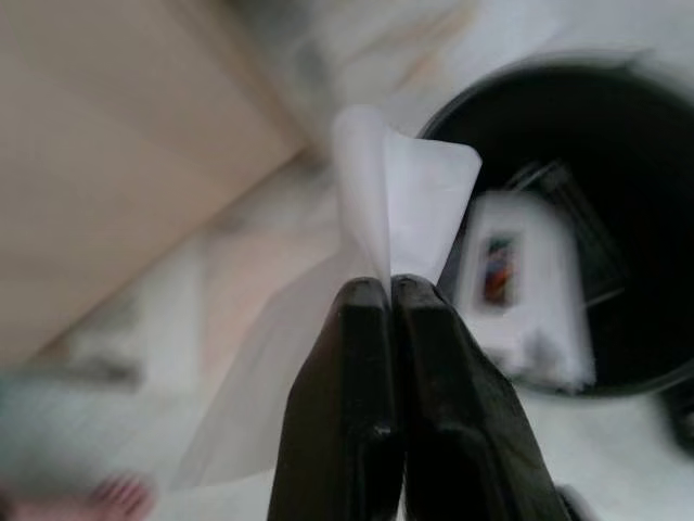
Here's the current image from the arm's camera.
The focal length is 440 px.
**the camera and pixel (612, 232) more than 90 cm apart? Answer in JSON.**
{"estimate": false}

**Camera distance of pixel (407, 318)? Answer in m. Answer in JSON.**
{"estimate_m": 0.071}

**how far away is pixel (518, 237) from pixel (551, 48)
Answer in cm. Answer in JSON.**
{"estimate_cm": 36.2}

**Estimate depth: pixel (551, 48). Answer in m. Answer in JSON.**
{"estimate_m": 0.613}

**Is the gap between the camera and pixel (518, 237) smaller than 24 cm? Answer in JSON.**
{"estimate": false}

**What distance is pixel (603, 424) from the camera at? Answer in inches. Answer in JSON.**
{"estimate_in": 21.4}

